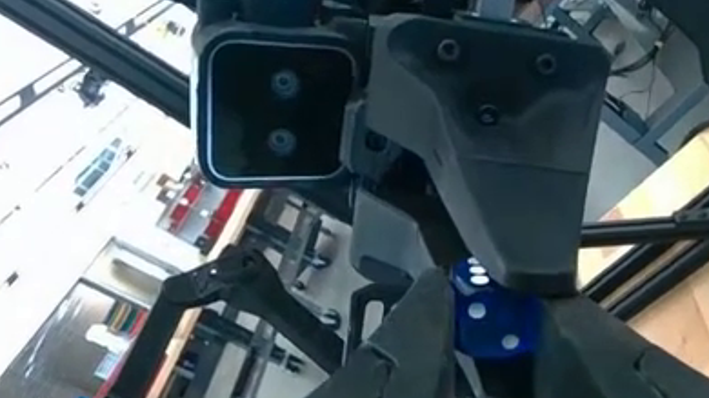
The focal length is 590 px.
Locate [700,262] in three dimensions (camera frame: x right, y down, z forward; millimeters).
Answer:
(368, 68, 580)

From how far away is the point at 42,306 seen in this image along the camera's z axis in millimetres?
4957

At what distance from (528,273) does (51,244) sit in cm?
557.4

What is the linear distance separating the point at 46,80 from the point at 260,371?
7.667ft

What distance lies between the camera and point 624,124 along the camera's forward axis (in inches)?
71.53

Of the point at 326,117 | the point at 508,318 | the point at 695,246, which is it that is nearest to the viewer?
the point at 508,318

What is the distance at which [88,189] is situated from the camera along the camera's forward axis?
527.3 centimetres

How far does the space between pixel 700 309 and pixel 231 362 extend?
13.422 feet

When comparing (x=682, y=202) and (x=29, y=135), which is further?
(x=29, y=135)

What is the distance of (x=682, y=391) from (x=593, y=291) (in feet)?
2.260

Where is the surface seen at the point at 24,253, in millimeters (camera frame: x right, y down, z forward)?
(-2541, 427, 5000)

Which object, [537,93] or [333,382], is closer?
[333,382]

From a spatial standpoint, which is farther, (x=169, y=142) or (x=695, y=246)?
(x=169, y=142)

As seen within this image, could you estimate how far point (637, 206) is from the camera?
2.373 feet

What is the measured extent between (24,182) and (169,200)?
1073 millimetres

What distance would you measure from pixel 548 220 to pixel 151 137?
568.8 cm

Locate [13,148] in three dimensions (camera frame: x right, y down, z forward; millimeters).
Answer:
(-2645, -402, 5047)

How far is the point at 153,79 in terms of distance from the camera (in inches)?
22.58

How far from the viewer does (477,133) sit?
12.4 cm

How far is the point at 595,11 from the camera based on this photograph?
2748 millimetres

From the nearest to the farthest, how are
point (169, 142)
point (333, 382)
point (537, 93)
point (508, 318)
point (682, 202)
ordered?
point (333, 382) < point (508, 318) < point (537, 93) < point (682, 202) < point (169, 142)

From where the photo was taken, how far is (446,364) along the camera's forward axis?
0.232 feet

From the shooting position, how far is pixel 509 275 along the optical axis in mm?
101
